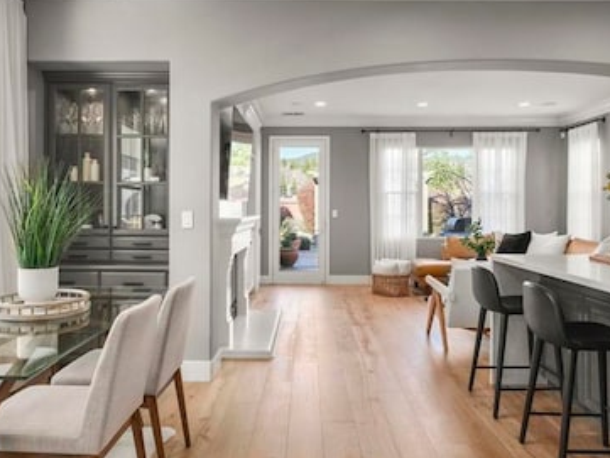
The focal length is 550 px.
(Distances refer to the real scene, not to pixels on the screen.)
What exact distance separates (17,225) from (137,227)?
1.83 meters

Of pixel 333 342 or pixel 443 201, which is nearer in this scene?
pixel 333 342

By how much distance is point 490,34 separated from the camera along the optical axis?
3.87 m

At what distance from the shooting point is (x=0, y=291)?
3.58m

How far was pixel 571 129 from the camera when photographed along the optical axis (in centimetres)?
818

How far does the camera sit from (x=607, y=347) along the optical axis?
2511 mm

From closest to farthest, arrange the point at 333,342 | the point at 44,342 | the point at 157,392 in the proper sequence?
the point at 44,342 < the point at 157,392 < the point at 333,342

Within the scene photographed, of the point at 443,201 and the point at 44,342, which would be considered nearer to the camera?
the point at 44,342

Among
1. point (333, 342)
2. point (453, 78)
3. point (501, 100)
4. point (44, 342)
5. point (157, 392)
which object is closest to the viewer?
point (44, 342)

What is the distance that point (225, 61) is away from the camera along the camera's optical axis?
393cm

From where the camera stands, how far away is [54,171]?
4220 mm

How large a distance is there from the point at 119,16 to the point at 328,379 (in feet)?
9.90

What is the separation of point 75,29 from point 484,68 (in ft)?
9.93

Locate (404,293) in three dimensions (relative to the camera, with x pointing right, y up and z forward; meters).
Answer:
(1.38, -0.88, 7.69)

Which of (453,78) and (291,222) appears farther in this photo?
(291,222)

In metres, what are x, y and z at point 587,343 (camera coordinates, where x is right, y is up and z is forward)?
(1.27, -0.51, 2.50)

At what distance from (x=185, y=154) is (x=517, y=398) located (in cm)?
281

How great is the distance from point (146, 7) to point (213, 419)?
285 centimetres

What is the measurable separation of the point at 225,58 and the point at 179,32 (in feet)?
1.24

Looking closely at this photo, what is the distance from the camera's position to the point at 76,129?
14.1 ft

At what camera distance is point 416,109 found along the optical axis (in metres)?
7.91

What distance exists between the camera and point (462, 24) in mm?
3878

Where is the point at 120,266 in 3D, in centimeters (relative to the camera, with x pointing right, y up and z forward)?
(-141, -28, 423)
